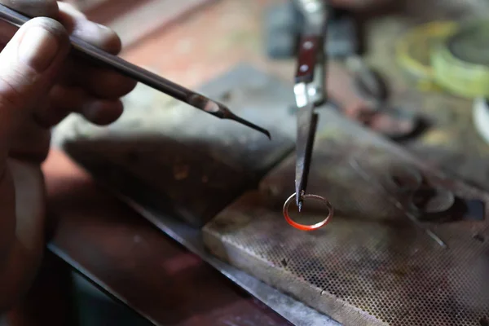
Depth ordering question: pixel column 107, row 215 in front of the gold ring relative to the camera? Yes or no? No
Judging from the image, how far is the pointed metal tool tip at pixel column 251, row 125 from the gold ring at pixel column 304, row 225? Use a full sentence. From the pointed metal tool tip at pixel column 251, row 125 to the gold ring at pixel column 304, row 225 it is 4.7 cm.
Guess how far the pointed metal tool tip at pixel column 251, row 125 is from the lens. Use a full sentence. The photo places the pointed metal tool tip at pixel column 251, row 125 at a depth of 31.0 cm.
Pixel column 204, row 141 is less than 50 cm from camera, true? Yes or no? Yes
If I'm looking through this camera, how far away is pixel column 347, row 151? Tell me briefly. The depth at pixel column 347, row 151 is 33.4 cm.
